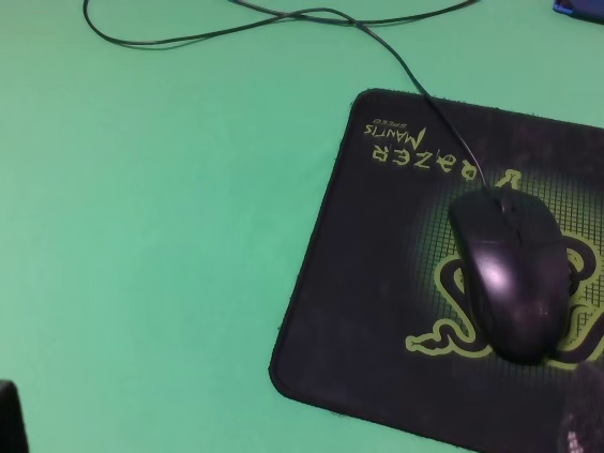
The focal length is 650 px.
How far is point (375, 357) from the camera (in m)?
0.372
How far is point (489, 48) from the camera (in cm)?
50.9
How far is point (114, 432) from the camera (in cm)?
35.6
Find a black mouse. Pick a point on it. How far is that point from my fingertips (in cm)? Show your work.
Where the fingertips would meet: pixel (284, 418), depth ~ 12.4 cm
Black mouse: pixel (508, 235), depth ~ 37.3 cm
Forward = object depth - fingertip depth = 37.3 - 12.4 = 24.9 cm
Right of the fingertips ~ 13.4 cm
Down from the fingertips ~ -4.5 cm
Straight-line distance = sqrt(forward**2 + right**2 + down**2) = sqrt(24.9**2 + 13.4**2 + (-4.5)**2) = 28.6 cm
